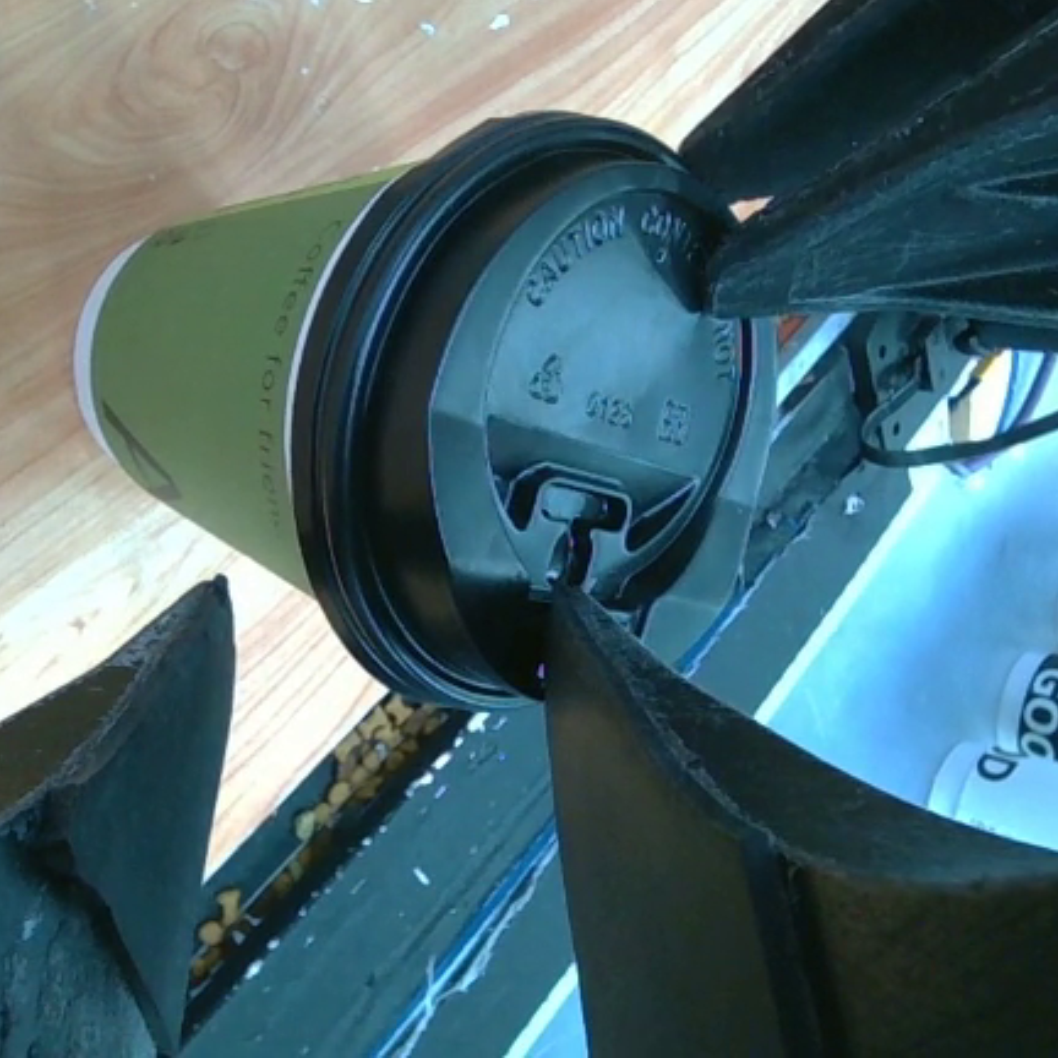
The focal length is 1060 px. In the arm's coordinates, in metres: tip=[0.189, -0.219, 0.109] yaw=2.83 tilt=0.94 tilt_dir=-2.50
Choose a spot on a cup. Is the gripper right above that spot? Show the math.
Cup: at (417, 378)
Where the gripper would land: (386, 604)
Error right in the image ~ -0.007 m (as if seen from straight overhead; perspective puts the point's pixel right of the landing spot)
Error up in the image ~ 0.034 m
Image right, in the arm's axes = (cos(yaw), sin(yaw)) = (cos(2.83), sin(2.83)) = (-0.952, 0.307)
Image up, in the arm's axes = (-sin(yaw), cos(yaw)) = (-0.307, -0.952)
Move = error right * image right + error up * image up = -0.007 * (-0.952, 0.307) + 0.034 * (-0.307, -0.952) = (-0.004, -0.035) m
Goal = tip + move = (0.189, -0.219) + (-0.004, -0.035) = (0.185, -0.254) m
Distance to move = sqrt((-0.004)**2 + (-0.035)**2) = 0.035 m
Lined up (within 0.02 m)? 0.035 >= 0.02, so no
